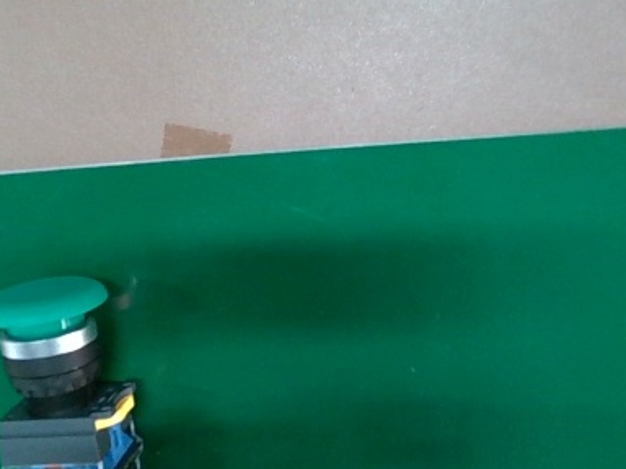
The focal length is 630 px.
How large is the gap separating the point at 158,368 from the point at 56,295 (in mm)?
41

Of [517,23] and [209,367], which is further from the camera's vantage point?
[517,23]

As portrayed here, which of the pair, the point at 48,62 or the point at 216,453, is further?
the point at 48,62

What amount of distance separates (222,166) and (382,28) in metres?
0.10

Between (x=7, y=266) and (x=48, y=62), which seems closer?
(x=7, y=266)

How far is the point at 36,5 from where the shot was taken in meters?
0.27

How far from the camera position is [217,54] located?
0.27 m

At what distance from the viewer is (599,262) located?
19.4 centimetres

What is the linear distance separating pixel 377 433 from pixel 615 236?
9.7cm

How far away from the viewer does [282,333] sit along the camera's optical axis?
20.4 centimetres

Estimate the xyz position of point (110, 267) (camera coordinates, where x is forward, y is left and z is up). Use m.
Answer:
(0.206, 0.067, -0.011)

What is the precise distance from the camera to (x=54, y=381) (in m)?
0.19

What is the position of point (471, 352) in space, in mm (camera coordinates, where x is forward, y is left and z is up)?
(200, -51, -38)

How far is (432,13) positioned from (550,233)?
4.33 inches

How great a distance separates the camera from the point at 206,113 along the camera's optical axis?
0.882 ft

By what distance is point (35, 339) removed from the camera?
0.19 m

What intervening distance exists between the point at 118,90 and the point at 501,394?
19.6 centimetres

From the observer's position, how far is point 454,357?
0.20 m

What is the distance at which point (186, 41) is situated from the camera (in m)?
0.27

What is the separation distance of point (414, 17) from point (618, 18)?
7.9 centimetres

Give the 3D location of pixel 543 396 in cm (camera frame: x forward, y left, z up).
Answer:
(20.0, -7.4, -5.2)
